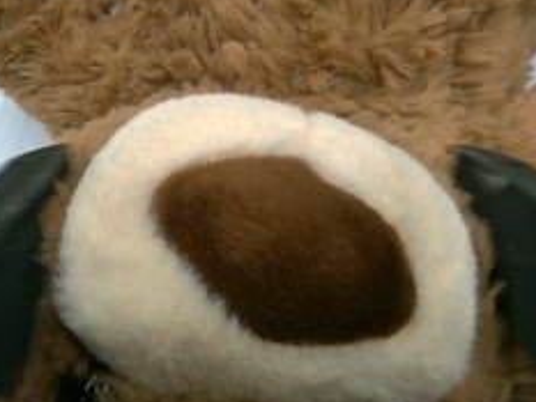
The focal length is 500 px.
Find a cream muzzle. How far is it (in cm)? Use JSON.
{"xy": [113, 263], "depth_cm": 6.9}
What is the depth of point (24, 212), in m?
0.07
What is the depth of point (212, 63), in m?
0.11
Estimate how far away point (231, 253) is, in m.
0.07
